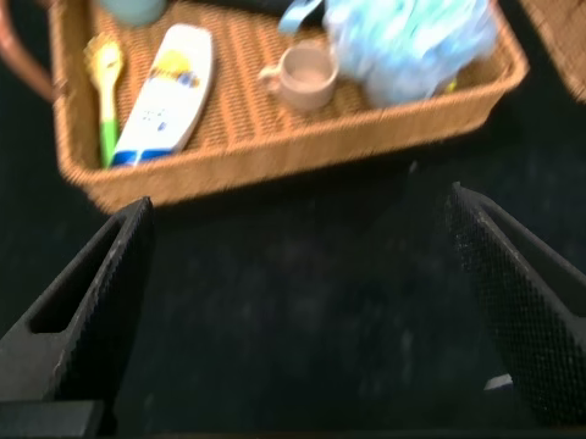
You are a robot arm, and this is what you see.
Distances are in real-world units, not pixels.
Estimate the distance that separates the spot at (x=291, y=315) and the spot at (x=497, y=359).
Around 17.0 cm.

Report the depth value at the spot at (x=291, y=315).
Around 33.5 cm.

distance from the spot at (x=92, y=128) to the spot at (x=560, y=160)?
Around 45.3 cm.

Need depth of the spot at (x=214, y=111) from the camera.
Around 39.8 cm.

